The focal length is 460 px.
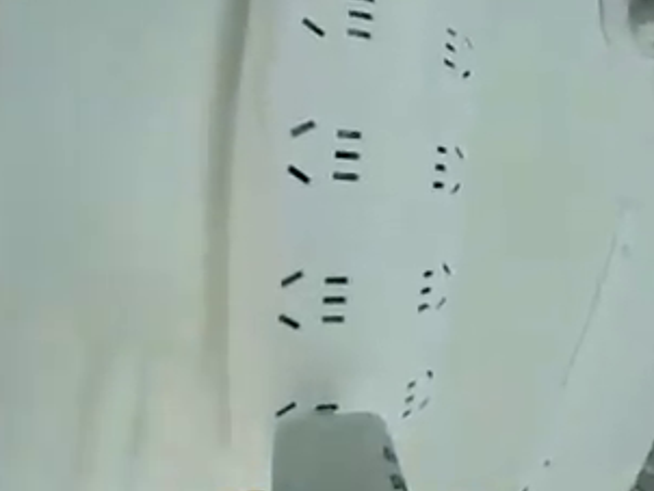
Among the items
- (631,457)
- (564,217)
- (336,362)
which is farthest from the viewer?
(631,457)

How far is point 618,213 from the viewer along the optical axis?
31.7 centimetres

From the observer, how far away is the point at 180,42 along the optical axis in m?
0.13

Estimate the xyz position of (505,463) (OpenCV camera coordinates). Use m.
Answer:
(0.135, 0.162, 0.300)

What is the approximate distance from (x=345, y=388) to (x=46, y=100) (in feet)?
0.44

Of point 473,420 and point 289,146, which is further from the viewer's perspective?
point 473,420

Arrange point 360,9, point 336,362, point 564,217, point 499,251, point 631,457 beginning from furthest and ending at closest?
point 631,457
point 564,217
point 499,251
point 336,362
point 360,9

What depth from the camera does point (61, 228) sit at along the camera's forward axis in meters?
0.12

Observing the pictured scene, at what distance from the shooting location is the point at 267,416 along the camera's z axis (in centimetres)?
14.8

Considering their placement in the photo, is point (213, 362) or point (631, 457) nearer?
point (213, 362)

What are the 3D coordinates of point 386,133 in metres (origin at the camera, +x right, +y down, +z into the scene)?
(0.018, -0.035, 0.138)

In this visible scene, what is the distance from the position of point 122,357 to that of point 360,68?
0.12m

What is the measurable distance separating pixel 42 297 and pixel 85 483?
2.87 inches

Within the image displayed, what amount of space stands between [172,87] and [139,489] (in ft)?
0.48

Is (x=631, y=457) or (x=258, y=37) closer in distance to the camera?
(x=258, y=37)

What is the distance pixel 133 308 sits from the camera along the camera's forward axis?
0.459ft

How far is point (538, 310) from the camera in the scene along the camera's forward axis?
0.895 ft

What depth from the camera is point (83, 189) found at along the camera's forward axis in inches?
4.90

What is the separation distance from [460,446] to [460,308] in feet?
0.32

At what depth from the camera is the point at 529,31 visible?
21.7 centimetres

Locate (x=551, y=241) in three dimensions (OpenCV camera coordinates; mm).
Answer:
(139, -6, 264)

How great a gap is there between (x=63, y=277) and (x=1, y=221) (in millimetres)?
27

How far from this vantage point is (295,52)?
123 millimetres
